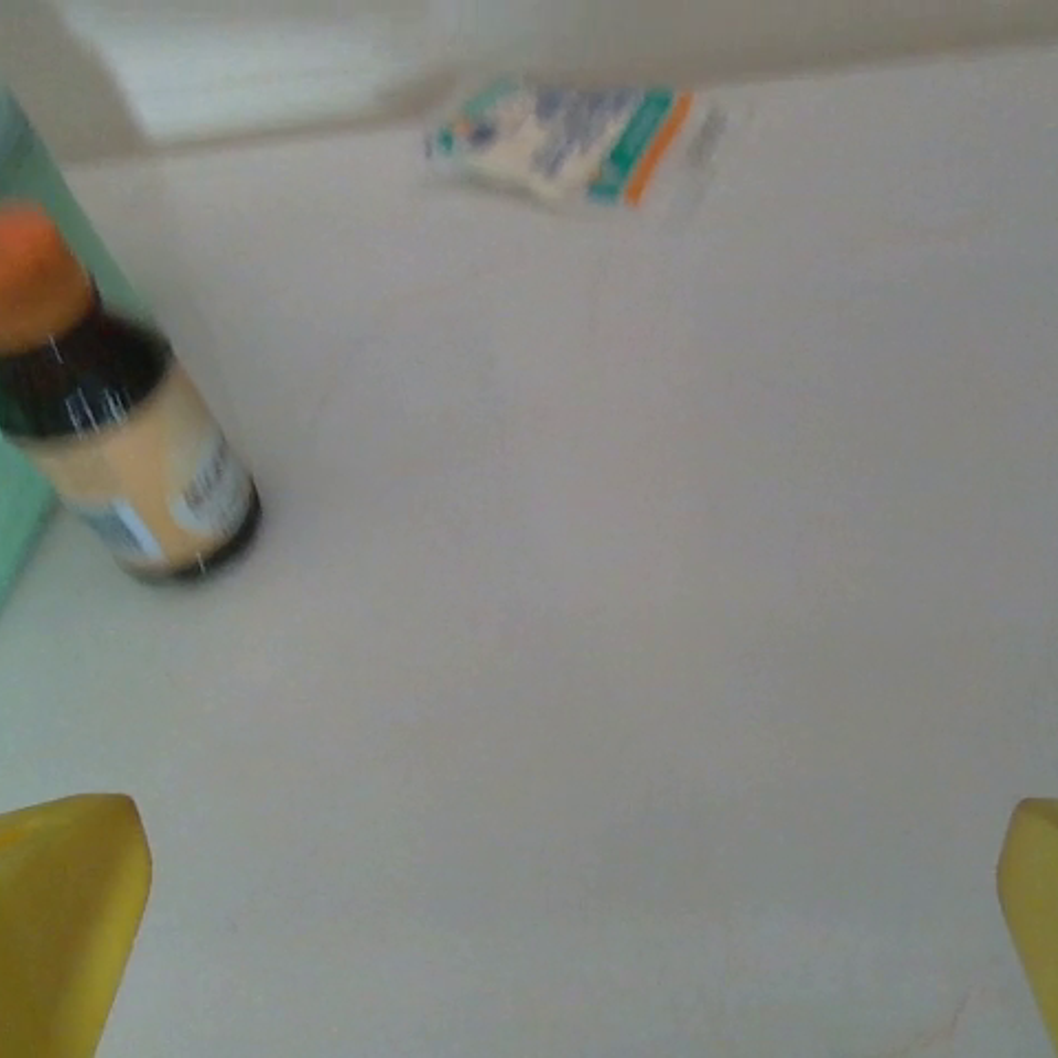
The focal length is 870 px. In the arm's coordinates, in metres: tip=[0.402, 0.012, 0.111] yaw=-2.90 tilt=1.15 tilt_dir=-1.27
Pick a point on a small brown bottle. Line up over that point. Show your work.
Small brown bottle: at (98, 402)
Spot straight below the gripper: (630, 1009)
Gap right in the picture ≈ -0.115 m
Gap up in the picture ≈ 0.114 m
Picture right, in the arm's axes = (cos(yaw), sin(yaw)) = (cos(-2.90), sin(-2.90)) = (-0.971, -0.239)
Picture up, in the arm's axes = (-sin(yaw), cos(yaw)) = (0.239, -0.971)
Move = gap right × picture right + gap up × picture up = -0.115 × (-0.971, -0.239) + 0.114 × (0.239, -0.971) = (0.139, -0.083) m
New position = tip + move = (0.402, 0.012) + (0.139, -0.083) = (0.541, -0.071) m
Distance to move = √(0.139² + (-0.083)²) = 0.162 m
Already lined up (within 0.02 m)? 0.162 ≥ 0.02, so no
